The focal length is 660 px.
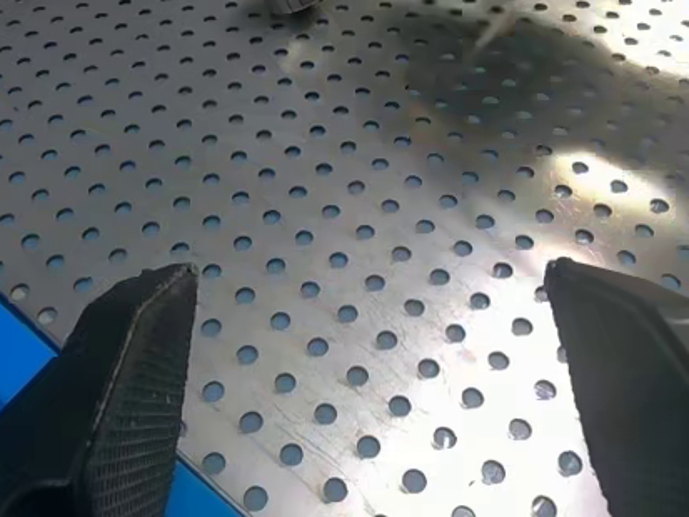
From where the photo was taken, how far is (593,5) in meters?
0.319

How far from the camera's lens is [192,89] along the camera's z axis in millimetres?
278

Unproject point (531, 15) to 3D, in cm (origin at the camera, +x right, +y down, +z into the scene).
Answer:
(8.9, -11.6, 31.3)

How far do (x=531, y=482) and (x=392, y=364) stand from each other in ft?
0.160

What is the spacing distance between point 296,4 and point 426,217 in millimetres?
131

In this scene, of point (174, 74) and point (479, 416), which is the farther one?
point (174, 74)

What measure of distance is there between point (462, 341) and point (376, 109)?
0.363 feet

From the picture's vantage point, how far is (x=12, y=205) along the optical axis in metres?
0.237

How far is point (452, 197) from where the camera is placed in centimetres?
24.1

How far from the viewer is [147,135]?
25.9cm

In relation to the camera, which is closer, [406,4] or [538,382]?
[538,382]

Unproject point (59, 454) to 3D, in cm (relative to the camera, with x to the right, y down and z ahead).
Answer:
(-2.7, 1.9, 6.1)

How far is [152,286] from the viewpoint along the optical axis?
90 mm

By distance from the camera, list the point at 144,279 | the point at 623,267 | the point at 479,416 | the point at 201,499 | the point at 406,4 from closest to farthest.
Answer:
the point at 144,279, the point at 201,499, the point at 479,416, the point at 623,267, the point at 406,4

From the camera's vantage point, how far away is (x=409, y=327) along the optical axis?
20.7 cm

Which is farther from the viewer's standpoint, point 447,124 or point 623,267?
point 447,124

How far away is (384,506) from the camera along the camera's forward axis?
0.174 metres

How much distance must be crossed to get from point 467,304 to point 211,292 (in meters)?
0.082

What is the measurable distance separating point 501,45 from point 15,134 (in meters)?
0.214

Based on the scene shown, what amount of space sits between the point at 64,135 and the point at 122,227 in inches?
2.38

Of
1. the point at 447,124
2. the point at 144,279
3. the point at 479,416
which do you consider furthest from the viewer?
the point at 447,124

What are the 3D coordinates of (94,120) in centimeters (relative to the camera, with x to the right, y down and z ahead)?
(-10.4, -5.7, 26.5)

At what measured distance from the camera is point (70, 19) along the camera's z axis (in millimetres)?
310
